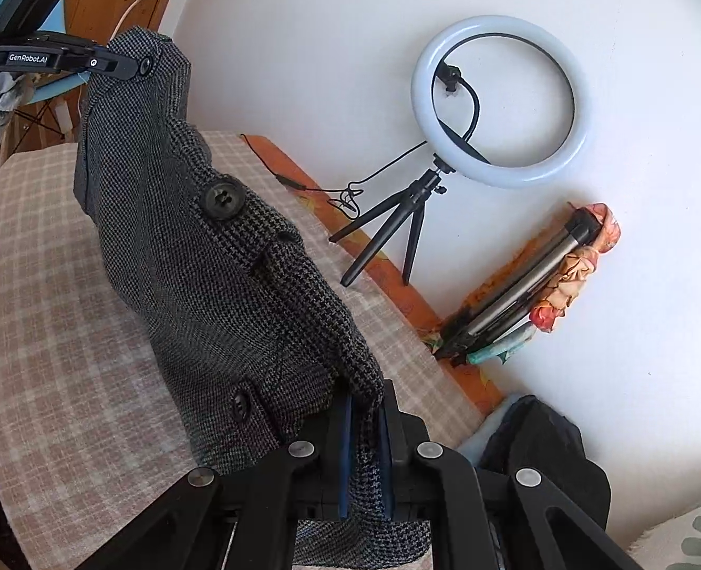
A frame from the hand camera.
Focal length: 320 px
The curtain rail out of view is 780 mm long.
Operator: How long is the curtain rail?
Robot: The curtain rail is 780 mm long.
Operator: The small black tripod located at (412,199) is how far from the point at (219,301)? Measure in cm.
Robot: 37.6
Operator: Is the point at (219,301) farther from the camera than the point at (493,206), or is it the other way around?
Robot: point at (493,206)
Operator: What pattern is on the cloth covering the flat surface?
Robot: Checked plaid
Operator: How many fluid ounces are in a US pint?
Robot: There are 16 US fluid ounces in a US pint.
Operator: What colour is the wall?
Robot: The wall is white.
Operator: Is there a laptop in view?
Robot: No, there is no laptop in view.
